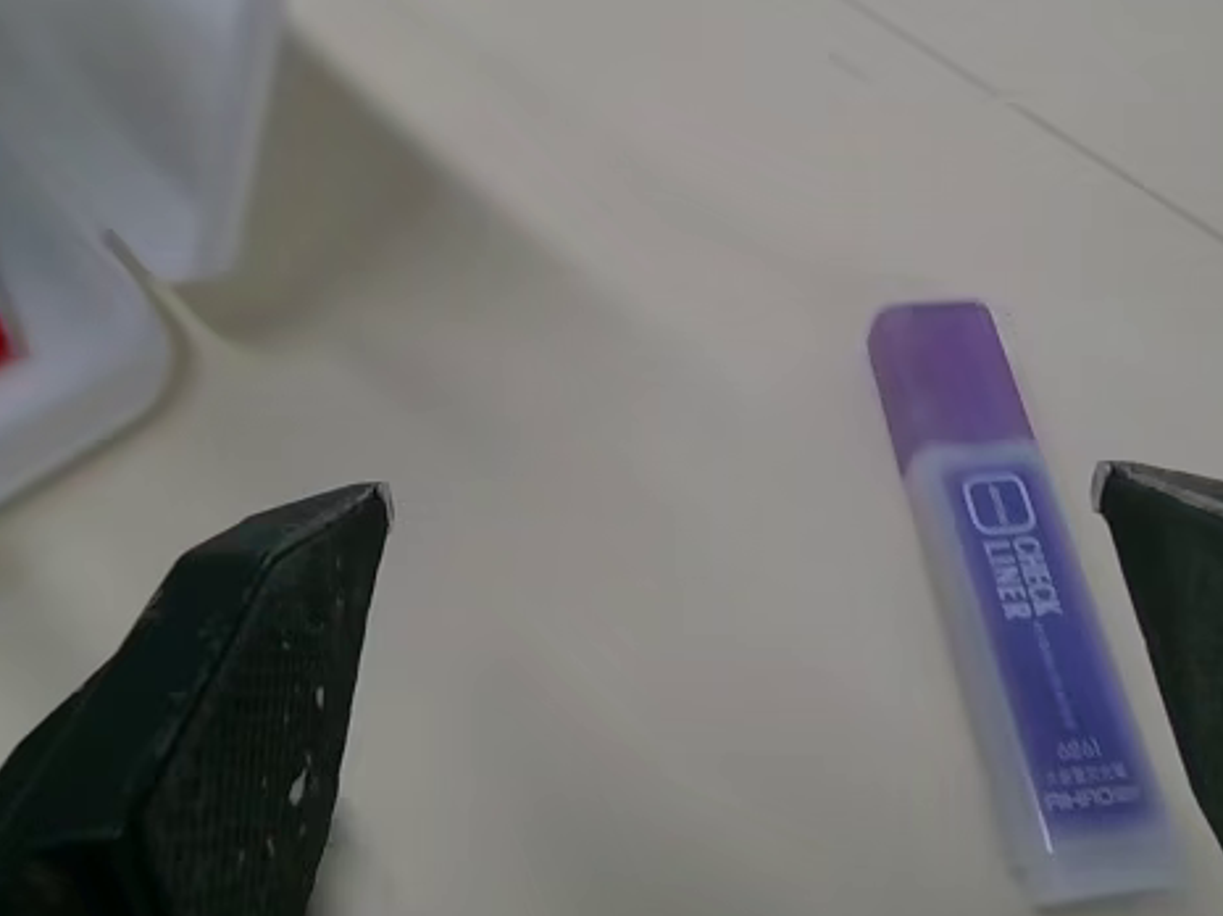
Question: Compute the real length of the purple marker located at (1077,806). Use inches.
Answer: 4.3 inches end to end.

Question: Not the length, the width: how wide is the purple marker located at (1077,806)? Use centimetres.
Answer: I'd put it at 2.4 centimetres.

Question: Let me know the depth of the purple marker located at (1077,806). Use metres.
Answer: The depth is 0.158 metres.

